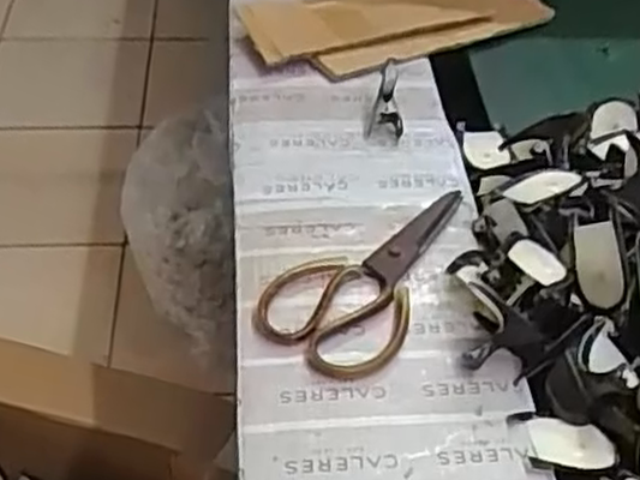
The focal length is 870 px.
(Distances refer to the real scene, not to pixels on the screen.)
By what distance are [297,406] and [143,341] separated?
1366mm

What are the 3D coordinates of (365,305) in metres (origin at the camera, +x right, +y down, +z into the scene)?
(0.033, 0.048, 0.630)

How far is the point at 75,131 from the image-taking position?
2374 millimetres

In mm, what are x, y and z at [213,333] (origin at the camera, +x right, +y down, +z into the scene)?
(-206, 181, 1688)

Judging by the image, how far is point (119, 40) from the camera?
279.8cm

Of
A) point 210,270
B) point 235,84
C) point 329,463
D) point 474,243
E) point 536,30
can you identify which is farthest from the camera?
point 210,270

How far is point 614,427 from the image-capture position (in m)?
0.570

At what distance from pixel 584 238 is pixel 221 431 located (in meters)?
0.691

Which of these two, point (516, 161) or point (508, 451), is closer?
point (508, 451)

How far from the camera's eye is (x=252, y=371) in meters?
0.591

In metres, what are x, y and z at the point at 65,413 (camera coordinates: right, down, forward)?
(-0.353, 0.242, 1.216)

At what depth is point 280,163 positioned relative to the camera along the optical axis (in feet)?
2.514

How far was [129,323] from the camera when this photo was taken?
190.1 cm

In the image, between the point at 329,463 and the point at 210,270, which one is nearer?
the point at 329,463

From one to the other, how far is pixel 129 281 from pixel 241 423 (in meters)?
1.407

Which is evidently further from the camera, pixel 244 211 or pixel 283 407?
pixel 244 211

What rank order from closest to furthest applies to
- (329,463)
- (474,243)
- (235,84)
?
(329,463) → (474,243) → (235,84)

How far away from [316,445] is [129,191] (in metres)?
1.331

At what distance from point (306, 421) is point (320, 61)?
0.427 meters

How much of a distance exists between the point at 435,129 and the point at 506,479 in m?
0.374

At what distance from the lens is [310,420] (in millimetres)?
563

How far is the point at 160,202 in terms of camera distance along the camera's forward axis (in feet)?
5.557

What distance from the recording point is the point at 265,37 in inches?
33.99
